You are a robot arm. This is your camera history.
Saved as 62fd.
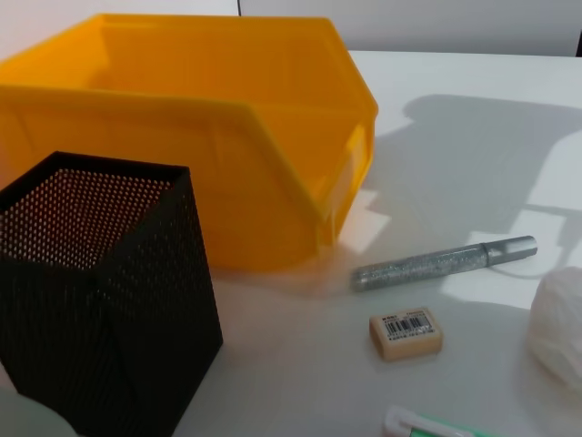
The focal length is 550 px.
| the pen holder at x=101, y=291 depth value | 19.2 centimeters |
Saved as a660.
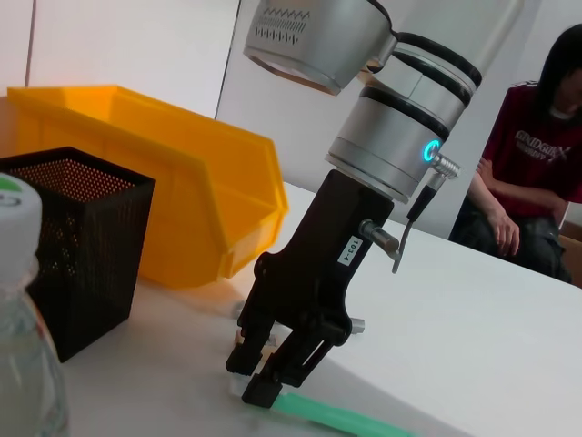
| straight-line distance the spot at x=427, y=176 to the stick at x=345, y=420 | 53.4 centimeters |
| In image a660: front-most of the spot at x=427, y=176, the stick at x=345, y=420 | The stick at x=345, y=420 |
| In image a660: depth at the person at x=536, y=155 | 174.6 centimeters |
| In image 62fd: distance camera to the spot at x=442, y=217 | 38.3 centimeters |
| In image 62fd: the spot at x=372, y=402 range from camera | 26.5 centimeters |
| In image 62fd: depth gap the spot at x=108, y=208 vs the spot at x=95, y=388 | 3.7 centimeters |
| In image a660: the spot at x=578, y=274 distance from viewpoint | 243.4 centimeters |
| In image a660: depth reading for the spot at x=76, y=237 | 31.6 centimeters |
